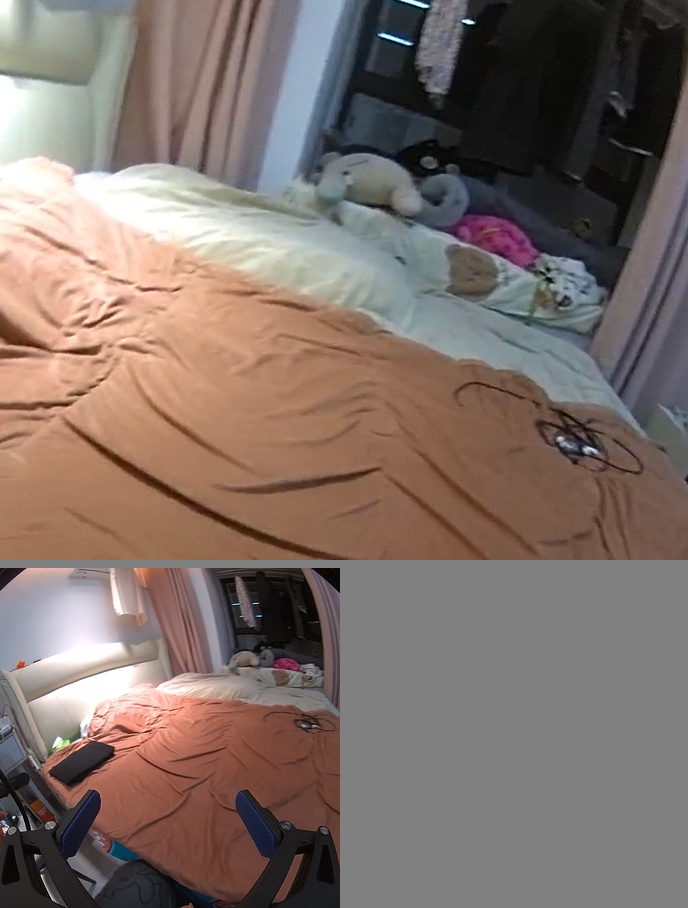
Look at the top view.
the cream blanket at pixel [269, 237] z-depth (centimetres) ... 124.9
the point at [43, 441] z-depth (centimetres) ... 46.2
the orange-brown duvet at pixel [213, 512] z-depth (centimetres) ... 46.1
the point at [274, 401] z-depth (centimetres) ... 69.9
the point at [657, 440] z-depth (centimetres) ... 160.2
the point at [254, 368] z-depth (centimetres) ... 76.3
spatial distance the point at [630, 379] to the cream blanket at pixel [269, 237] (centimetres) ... 127.6
